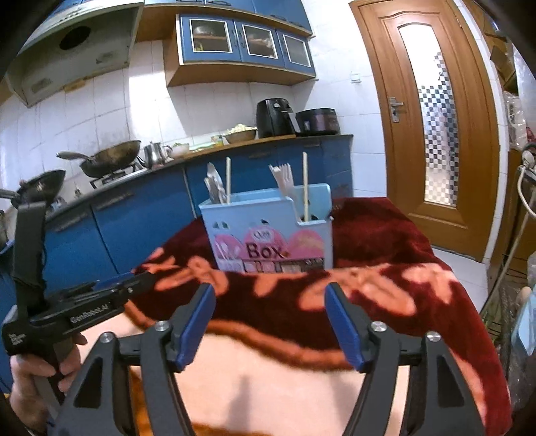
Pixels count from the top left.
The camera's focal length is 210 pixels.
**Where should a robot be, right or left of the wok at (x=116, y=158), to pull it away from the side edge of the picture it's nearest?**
right

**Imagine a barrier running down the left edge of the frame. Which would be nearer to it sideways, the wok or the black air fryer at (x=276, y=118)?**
the wok

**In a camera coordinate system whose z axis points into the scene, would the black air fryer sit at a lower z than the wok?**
no

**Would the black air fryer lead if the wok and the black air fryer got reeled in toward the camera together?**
no

